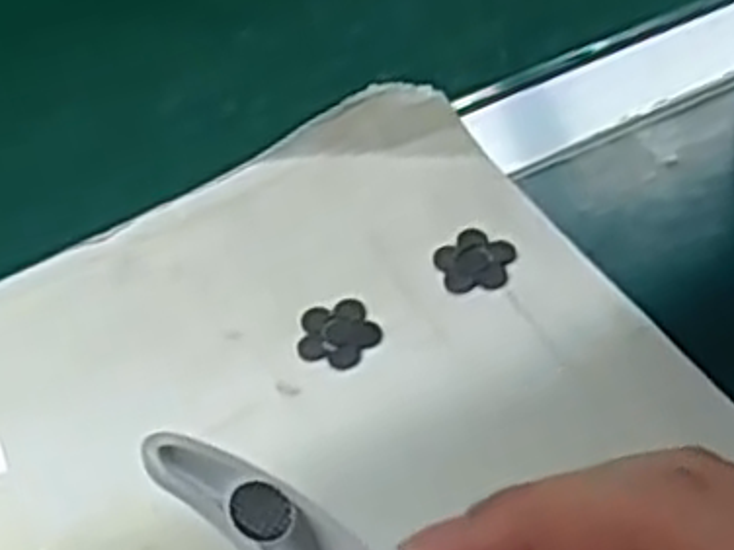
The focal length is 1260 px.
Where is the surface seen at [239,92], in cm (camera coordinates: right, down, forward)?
(-5.0, -7.1, 50.6)

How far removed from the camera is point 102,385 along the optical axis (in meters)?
0.395

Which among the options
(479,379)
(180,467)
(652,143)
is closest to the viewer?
(180,467)

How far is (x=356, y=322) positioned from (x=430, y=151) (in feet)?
0.264

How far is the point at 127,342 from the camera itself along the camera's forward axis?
0.406m

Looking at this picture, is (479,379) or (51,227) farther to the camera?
(51,227)

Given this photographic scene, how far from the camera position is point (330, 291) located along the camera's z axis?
413 mm

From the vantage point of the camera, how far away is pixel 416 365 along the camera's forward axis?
1.275ft

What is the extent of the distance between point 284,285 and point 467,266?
0.061 meters

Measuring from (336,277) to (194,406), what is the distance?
0.065m

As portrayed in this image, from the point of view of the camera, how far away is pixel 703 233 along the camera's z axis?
0.417 meters

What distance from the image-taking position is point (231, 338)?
40.4 cm

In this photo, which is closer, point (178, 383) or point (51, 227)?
point (178, 383)

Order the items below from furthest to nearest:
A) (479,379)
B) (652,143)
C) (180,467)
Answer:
(652,143) > (479,379) > (180,467)

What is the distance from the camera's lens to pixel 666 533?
0.631 ft

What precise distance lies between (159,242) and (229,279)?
0.033 m

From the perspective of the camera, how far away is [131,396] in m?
0.390

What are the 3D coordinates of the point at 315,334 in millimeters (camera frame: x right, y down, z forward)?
(-16, 19, 402)

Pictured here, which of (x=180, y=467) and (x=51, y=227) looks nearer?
(x=180, y=467)

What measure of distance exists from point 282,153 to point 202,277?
63 millimetres

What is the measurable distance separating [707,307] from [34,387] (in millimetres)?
213

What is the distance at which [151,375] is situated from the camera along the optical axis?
39.6cm

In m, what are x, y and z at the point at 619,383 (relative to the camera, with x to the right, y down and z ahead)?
(0.076, 0.032, 0.372)
